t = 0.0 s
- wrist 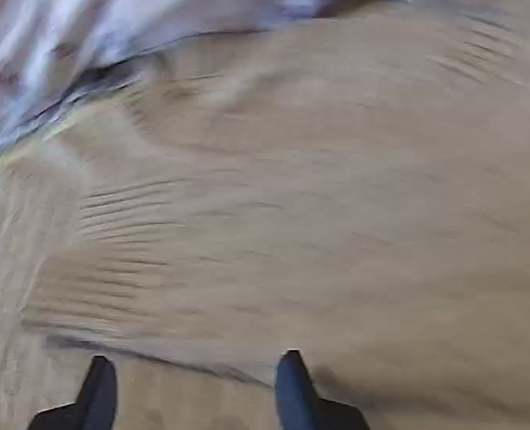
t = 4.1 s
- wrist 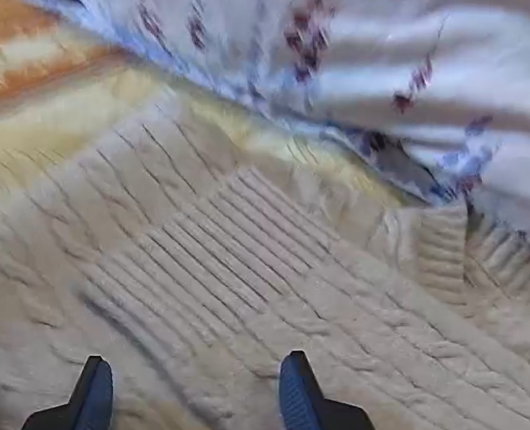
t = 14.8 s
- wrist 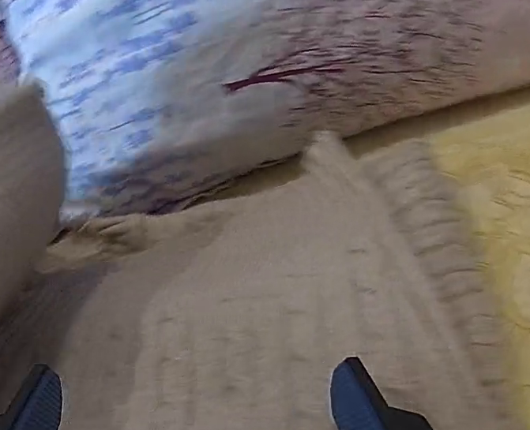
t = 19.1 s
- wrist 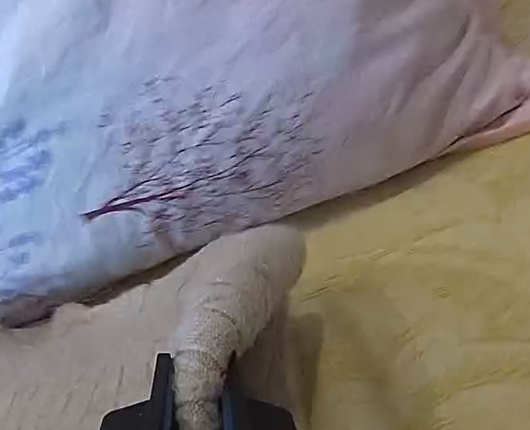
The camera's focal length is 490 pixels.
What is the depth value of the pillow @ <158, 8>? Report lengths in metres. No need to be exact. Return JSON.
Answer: {"value_m": 0.23}
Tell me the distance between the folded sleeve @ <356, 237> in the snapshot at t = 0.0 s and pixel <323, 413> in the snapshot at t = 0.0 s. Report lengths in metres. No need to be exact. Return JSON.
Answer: {"value_m": 0.07}
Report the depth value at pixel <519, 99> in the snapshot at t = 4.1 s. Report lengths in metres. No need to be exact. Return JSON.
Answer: {"value_m": 0.18}
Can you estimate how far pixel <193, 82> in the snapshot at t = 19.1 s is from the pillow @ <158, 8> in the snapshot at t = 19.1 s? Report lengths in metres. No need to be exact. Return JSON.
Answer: {"value_m": 0.04}
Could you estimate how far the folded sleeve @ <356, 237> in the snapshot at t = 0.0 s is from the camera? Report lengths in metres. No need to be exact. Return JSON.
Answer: {"value_m": 0.16}
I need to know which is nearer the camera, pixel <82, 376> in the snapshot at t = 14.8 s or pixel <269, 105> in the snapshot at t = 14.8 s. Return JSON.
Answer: {"value": "pixel <82, 376> in the snapshot at t = 14.8 s"}
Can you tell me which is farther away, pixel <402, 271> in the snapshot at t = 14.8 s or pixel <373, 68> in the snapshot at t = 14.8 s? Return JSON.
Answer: {"value": "pixel <373, 68> in the snapshot at t = 14.8 s"}
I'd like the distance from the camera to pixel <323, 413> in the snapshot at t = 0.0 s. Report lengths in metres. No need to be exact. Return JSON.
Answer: {"value_m": 0.09}
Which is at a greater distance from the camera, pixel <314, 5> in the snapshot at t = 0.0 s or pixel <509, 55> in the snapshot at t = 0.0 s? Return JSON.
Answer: {"value": "pixel <314, 5> in the snapshot at t = 0.0 s"}
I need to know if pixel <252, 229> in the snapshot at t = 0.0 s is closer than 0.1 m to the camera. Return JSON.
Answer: {"value": false}
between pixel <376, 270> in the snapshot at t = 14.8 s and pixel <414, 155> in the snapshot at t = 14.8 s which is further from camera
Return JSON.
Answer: {"value": "pixel <414, 155> in the snapshot at t = 14.8 s"}
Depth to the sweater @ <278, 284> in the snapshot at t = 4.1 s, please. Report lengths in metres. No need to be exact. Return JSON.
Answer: {"value_m": 0.16}
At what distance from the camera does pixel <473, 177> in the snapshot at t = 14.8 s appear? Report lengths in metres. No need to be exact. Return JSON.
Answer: {"value_m": 0.22}
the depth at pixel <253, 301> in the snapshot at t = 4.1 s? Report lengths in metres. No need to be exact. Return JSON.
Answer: {"value_m": 0.15}
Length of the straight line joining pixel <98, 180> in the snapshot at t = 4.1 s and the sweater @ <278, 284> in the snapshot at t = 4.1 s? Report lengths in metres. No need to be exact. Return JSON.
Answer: {"value_m": 0.08}
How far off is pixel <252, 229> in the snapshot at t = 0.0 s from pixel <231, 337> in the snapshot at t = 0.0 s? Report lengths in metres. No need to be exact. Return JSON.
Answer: {"value_m": 0.04}
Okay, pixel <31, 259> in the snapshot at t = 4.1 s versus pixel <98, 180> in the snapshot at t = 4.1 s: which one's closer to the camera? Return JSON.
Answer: {"value": "pixel <31, 259> in the snapshot at t = 4.1 s"}
